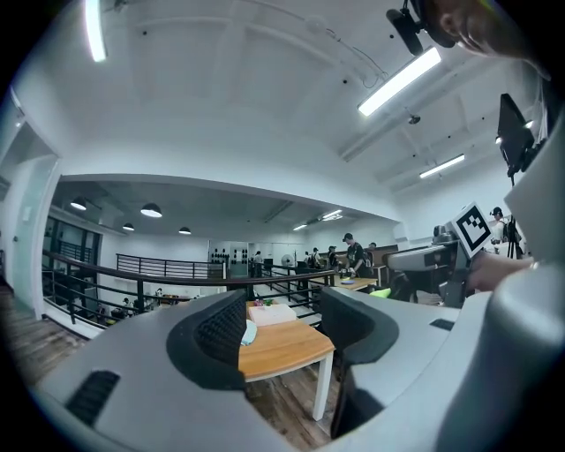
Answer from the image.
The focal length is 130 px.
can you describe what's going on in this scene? it's a fisheye view from a gripper in a bright, white-walled room with an upper level and black railings. a table with a wooden top sits just beyond the gripper's dark fingers, with a few small items at its far end. several people in dark tops and caps are standing in the background, and someone is close to the camera on the right.
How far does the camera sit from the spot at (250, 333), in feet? 2.1
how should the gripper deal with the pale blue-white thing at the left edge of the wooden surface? close the fingers on it slowly and gently, since it's near the edge and could get knocked off.
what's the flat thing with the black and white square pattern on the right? it's a fiducial marker, the kind cameras use for tracking.
